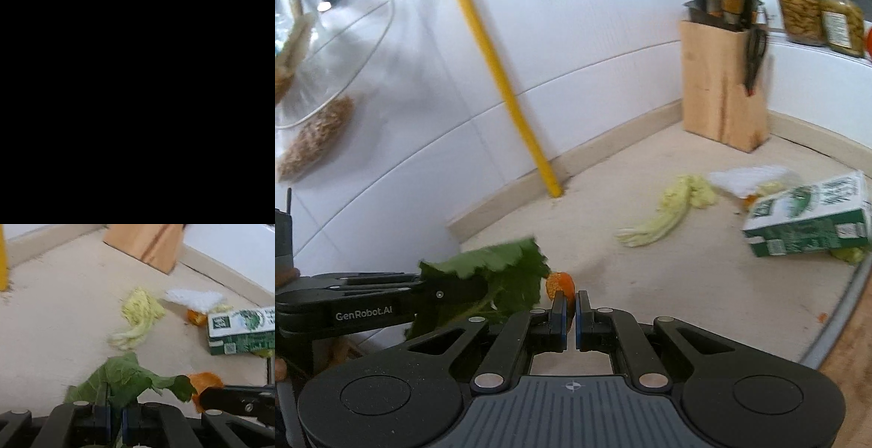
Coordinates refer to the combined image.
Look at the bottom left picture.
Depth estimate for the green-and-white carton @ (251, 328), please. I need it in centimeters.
37.4 cm

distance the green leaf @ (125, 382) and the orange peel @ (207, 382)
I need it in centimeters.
9.6 cm

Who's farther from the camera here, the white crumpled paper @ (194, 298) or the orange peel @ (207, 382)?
the white crumpled paper

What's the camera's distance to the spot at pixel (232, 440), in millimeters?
74 mm

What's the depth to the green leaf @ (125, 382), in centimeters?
13.6 cm

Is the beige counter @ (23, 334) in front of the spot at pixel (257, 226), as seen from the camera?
yes

